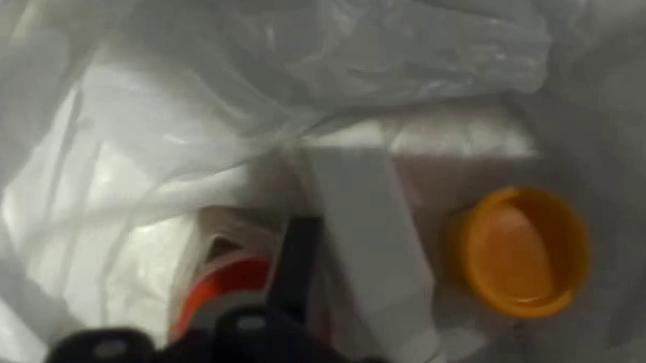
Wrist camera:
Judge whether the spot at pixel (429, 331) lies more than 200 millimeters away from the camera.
yes

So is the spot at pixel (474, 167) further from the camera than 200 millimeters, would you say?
yes

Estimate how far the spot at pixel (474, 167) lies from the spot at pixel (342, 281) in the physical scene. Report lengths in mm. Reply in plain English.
Roughly 84 millimeters.

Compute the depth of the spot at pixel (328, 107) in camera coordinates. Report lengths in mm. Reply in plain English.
286 millimeters, roughly.

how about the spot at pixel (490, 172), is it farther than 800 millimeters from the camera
no

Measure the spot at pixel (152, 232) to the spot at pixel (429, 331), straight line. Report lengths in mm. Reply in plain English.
115 millimeters

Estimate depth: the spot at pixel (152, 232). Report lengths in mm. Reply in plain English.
Looks like 319 millimeters.

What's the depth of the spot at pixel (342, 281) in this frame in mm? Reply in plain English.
Around 289 millimeters.

